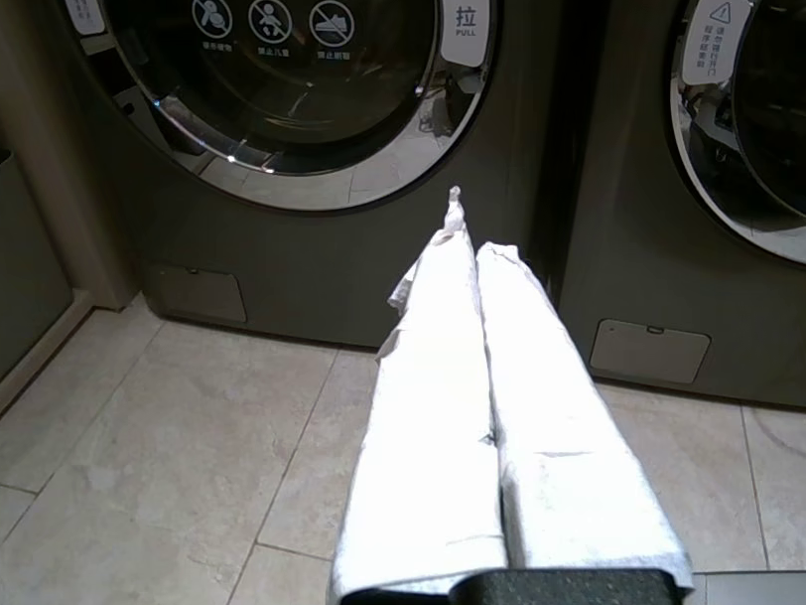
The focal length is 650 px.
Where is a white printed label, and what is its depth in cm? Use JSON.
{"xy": [716, 27], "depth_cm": 68.0}
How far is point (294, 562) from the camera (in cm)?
85.8
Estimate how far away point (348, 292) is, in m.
1.047
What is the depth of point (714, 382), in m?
1.006
